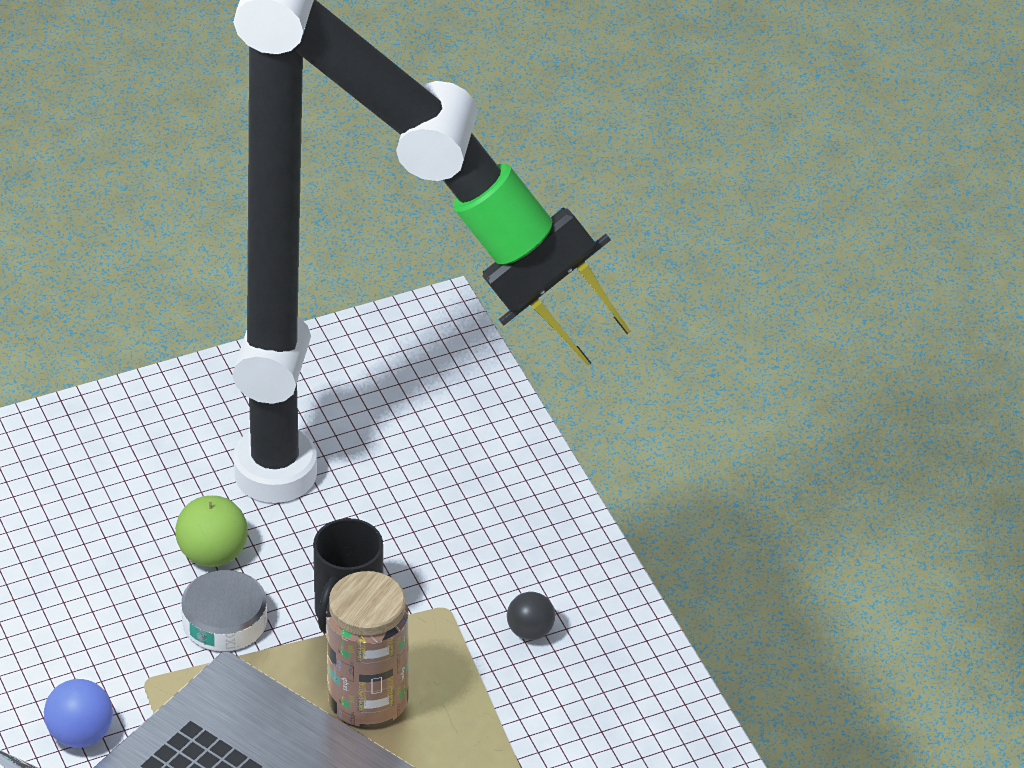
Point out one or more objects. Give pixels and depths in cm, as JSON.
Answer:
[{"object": "ball", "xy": [78, 713], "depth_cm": 387.1}, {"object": "jar", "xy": [367, 649], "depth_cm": 385.2}]

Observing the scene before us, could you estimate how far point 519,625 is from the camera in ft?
13.114

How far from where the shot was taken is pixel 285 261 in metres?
3.934

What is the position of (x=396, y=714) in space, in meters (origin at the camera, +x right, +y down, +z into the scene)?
(-0.113, 0.323, 3.938)

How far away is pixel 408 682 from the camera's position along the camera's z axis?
3.944m

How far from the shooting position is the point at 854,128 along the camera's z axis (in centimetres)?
577.7

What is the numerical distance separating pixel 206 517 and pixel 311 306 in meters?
1.470

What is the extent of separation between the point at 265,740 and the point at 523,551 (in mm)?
366

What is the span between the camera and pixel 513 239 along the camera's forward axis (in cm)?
387.2

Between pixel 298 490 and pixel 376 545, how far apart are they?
169mm

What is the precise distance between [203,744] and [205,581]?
19.5 centimetres

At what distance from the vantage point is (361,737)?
391.6 centimetres

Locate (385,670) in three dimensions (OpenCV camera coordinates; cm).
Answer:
(-12.2, 27.6, 388.0)

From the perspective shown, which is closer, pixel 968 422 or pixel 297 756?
pixel 297 756

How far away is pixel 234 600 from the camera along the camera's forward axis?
4.009 m

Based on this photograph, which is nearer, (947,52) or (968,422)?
(968,422)

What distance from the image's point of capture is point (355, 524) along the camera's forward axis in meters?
4.009
